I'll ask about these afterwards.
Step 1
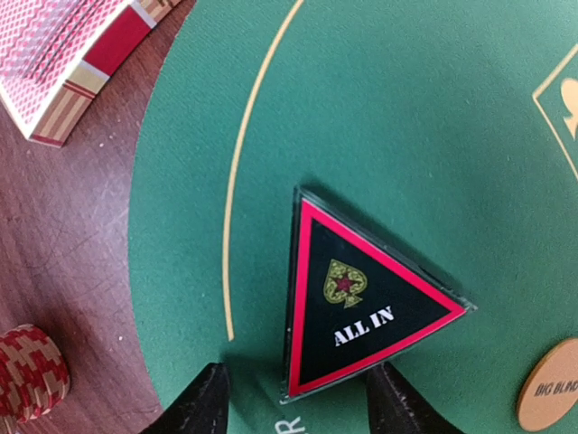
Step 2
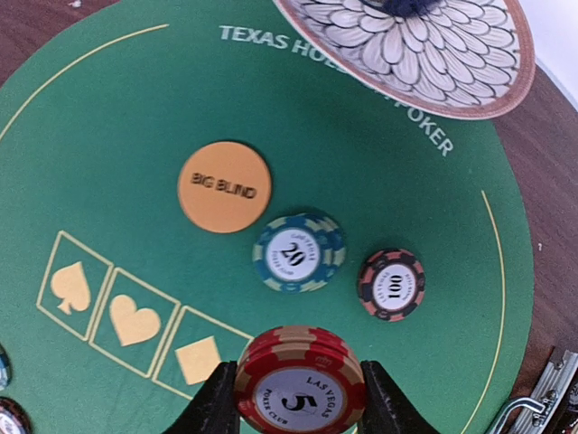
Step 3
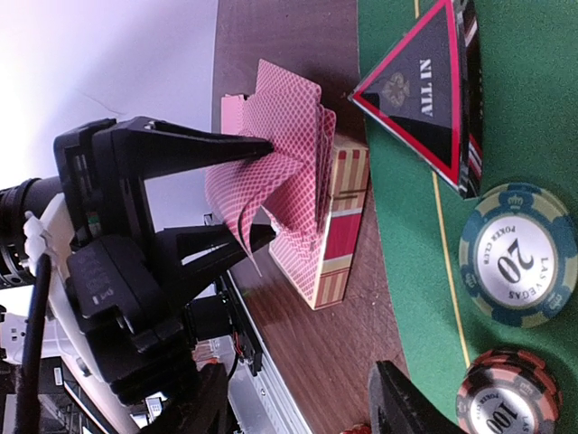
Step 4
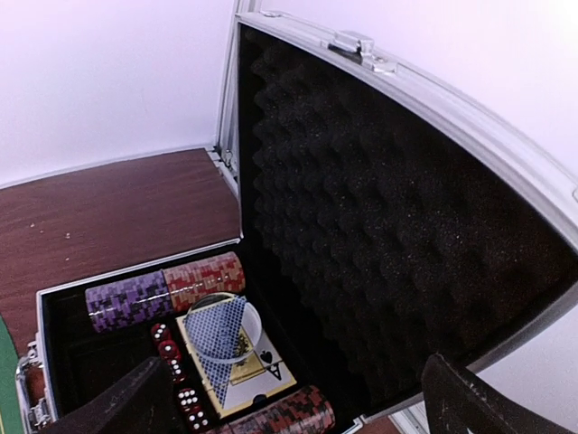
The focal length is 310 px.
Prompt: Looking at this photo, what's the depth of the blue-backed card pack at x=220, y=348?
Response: Roughly 22 centimeters.

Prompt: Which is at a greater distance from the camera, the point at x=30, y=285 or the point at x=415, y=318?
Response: The point at x=30, y=285 is deeper.

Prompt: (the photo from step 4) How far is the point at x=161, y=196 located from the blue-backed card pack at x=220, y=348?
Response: Roughly 23 centimeters.

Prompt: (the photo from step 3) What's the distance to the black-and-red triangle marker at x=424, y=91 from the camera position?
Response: Roughly 9 centimeters from the viewpoint.

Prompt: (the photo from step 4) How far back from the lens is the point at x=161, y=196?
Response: About 37 centimeters from the camera.

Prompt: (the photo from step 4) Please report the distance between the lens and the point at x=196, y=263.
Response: I'd say 25 centimeters.

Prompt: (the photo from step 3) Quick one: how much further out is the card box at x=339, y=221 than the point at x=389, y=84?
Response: Roughly 4 centimeters.

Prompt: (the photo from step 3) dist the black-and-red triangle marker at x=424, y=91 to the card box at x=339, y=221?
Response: I'd say 7 centimeters.

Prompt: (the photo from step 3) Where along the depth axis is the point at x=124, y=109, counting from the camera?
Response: 42 centimeters from the camera.

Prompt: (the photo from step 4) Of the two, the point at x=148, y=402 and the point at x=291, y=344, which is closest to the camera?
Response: The point at x=148, y=402 is closer to the camera.

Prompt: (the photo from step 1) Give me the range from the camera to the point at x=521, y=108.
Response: 9 centimeters or so.

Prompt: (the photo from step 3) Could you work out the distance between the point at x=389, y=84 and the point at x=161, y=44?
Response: About 43 centimeters apart.

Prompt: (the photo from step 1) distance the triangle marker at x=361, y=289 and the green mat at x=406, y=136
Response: It comes to 5 centimeters.

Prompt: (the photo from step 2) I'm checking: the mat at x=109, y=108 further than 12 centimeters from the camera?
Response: Yes

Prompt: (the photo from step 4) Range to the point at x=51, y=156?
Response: About 35 centimeters.

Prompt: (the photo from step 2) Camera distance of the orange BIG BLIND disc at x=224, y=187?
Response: It's 16 centimeters away.

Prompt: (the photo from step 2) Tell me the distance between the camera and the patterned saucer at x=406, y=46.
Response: The patterned saucer at x=406, y=46 sits about 17 centimeters away.

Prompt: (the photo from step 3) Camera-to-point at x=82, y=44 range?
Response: It's roughly 34 centimeters from the lens.

